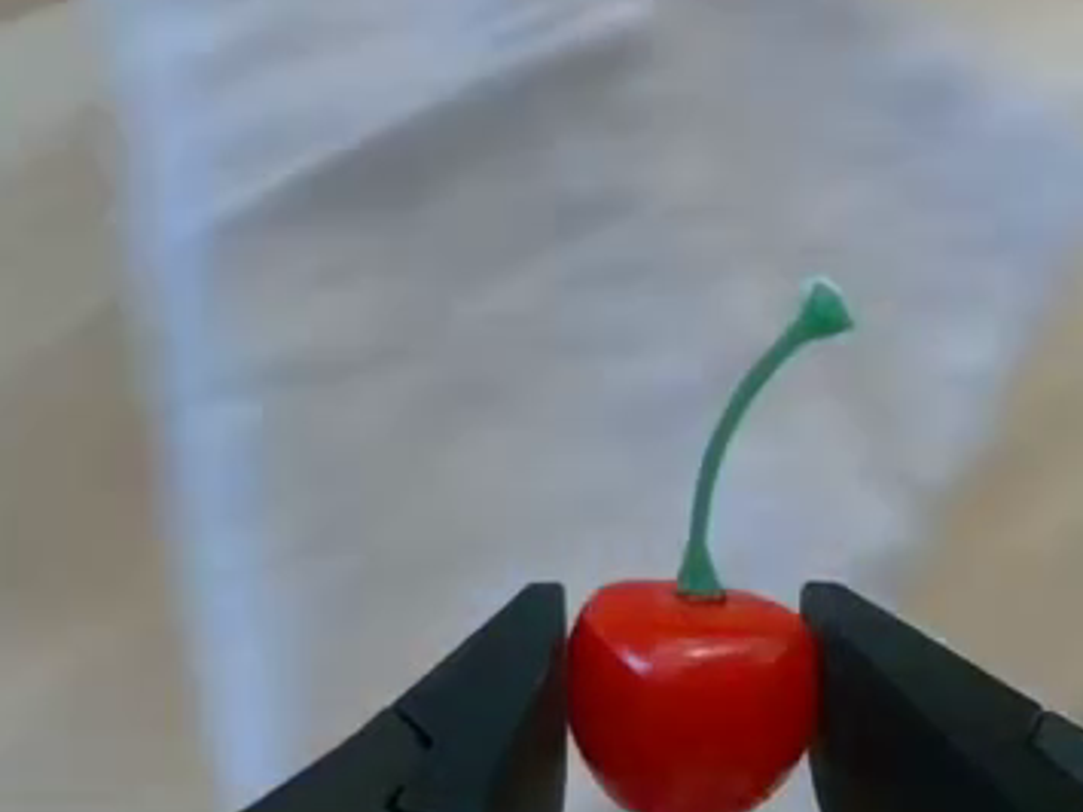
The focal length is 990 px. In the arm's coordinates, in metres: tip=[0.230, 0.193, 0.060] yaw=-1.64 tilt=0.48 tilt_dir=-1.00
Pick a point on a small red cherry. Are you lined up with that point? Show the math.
Small red cherry: at (687, 706)
Going straight down, the gripper lands at: (519, 552)
Offset right in the picture: about -0.011 m (as if seen from straight overhead; perspective puts the point's pixel right of the landing spot)
Offset up in the picture: about -0.001 m
Picture right, in the arm's axes = (cos(yaw), sin(yaw)) = (cos(-1.64), sin(-1.64)) = (-0.069, -0.998)
Picture up, in the arm's axes = (-sin(yaw), cos(yaw)) = (0.998, -0.069)
Move = offset right * picture right + offset up * picture up = -0.011 * (-0.069, -0.998) + (-0.001) * (0.998, -0.069) = (0.000, 0.011) m
New position = tip + move = (0.230, 0.193) + (0.000, 0.011) = (0.230, 0.204) m
Length of the move = sqrt(0.000^2 + 0.011^2) = 0.011 m
Lined up (within 0.02 m)? 0.011 < 0.02, so yes
